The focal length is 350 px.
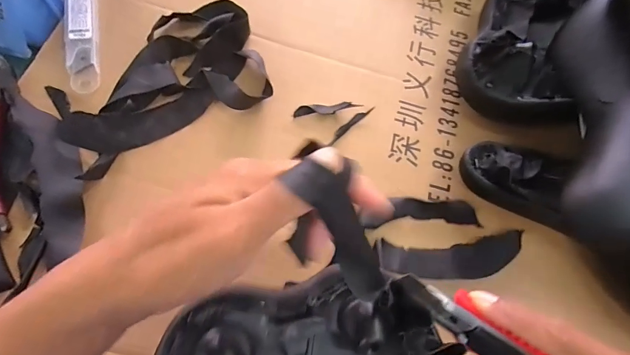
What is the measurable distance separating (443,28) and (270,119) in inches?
8.58

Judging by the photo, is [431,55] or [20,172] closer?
[20,172]

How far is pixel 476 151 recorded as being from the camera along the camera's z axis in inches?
11.32

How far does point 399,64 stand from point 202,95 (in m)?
0.195

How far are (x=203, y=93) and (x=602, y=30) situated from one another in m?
0.328

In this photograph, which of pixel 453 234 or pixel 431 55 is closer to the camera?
pixel 453 234

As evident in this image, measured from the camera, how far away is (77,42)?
30.4cm

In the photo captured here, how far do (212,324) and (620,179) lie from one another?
25.1 cm

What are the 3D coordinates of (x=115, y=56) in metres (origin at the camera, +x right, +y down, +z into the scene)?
(-0.180, -0.109, 0.314)

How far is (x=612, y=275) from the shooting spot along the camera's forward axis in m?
0.284

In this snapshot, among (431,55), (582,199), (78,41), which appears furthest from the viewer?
(431,55)

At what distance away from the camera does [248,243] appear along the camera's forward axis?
0.137 metres

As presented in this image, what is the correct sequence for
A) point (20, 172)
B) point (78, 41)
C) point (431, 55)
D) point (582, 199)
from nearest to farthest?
point (582, 199), point (20, 172), point (78, 41), point (431, 55)

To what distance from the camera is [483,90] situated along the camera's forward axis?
0.311 m

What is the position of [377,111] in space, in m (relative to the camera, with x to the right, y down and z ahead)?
(0.059, -0.062, 0.329)

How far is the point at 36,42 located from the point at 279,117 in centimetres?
21.7

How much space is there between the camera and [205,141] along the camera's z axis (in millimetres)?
292

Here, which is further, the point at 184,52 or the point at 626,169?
the point at 184,52

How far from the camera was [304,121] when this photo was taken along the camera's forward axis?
0.315 metres

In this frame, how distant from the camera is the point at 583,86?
0.269 meters

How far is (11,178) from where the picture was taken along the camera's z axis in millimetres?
255

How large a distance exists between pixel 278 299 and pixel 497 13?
0.336 m

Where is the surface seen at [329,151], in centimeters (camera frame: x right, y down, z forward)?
(0.6, -1.1, 15.0)
